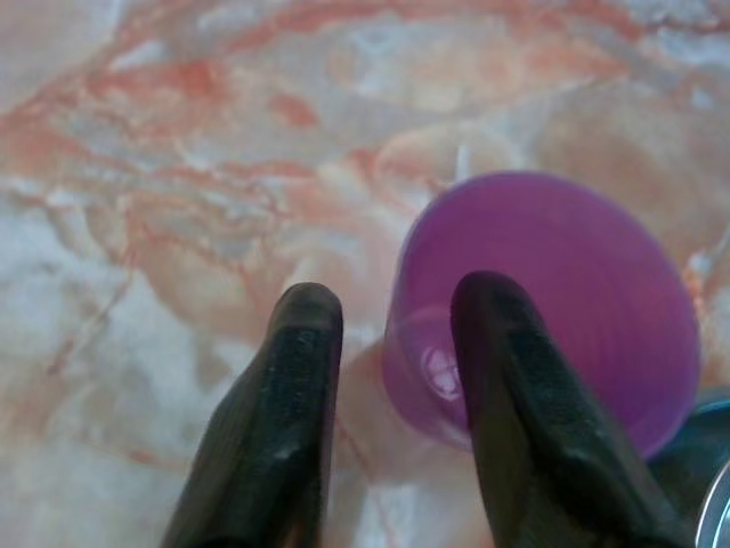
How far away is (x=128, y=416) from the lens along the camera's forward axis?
0.159m

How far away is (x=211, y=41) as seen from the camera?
0.249 metres

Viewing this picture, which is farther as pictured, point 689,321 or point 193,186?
point 193,186

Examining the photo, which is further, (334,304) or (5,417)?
(5,417)

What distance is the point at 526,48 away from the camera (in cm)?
29.1

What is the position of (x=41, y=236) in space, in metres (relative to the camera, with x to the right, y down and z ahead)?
(-0.130, -0.015, 0.184)

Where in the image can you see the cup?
(548,301)

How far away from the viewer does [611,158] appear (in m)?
0.258

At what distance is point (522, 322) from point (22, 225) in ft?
0.647

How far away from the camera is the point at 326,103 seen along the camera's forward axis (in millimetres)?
241

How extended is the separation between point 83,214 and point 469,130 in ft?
0.617

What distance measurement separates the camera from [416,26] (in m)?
0.283

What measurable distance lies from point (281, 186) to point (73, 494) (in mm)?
139

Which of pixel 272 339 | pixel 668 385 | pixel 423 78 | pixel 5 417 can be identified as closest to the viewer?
pixel 272 339

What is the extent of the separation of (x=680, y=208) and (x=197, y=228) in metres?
0.245

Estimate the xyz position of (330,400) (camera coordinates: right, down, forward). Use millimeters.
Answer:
(-6, 19, 71)

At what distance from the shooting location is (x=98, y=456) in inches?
6.00

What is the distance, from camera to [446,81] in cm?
26.5
